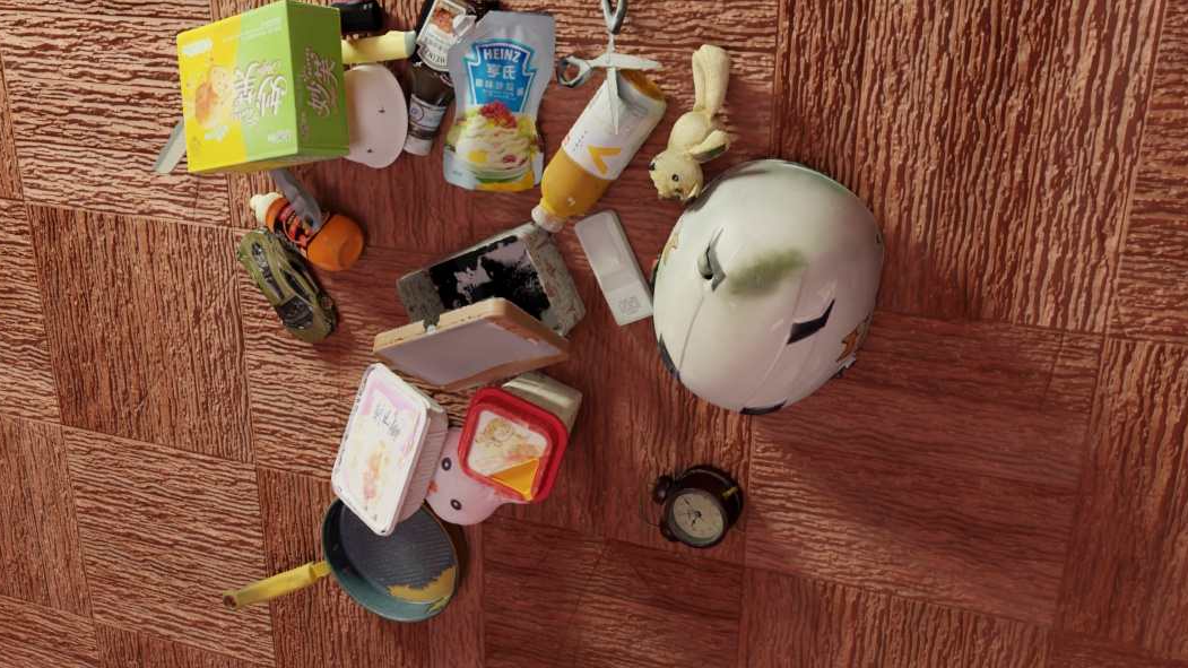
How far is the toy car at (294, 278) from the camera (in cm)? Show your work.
Endpoints: (252, 230), (325, 338)
True size ≈ 16.0 cm
Size in pixels = √((325 − 252)² + (338 − 230)²) = 130 px
Focal length ≈ 1040 px
Depth = focal length × true size / size in pixels = 1040 × 16.0 / 130 = 128.0 cm
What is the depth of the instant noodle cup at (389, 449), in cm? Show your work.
Endpoints: (411, 384), (364, 524)
True size ≈ 17.7 cm
Size in pixels = √((411 − 364)² + (524 − 384)²) = 148 px
Depth = focal length × true size / size in pixels = 1040 × 17.7 / 148 = 124.4 cm
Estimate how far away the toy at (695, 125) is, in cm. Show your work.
Endpoints: (722, 47), (662, 199)
True size ≈ 15.9 cm
Size in pixels = √((722 − 662)² + (199 − 47)²) = 163 px
Depth = focal length × true size / size in pixels = 1040 × 15.9 / 163 = 101.4 cm
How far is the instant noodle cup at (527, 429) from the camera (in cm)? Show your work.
Endpoints: (538, 372), (498, 493)
True size ≈ 14.3 cm
Size in pixels = √((538 − 498)² + (493 − 372)²) = 127 px
Depth = focal length × true size / size in pixels = 1040 × 14.3 / 127 = 117.1 cm
